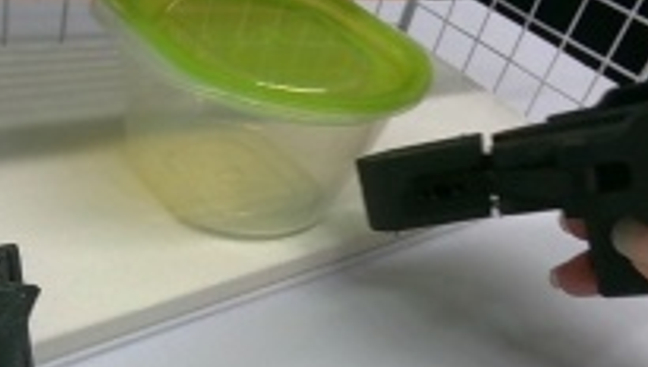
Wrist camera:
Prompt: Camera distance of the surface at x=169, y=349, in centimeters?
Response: Roughly 20.3 centimeters.

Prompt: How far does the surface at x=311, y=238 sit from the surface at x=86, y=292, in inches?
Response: About 3.4 inches, straight-line.

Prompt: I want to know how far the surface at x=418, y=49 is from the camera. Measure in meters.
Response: Its depth is about 0.248 meters.

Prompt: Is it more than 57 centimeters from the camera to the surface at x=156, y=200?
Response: no

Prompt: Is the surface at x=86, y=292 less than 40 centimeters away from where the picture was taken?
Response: yes

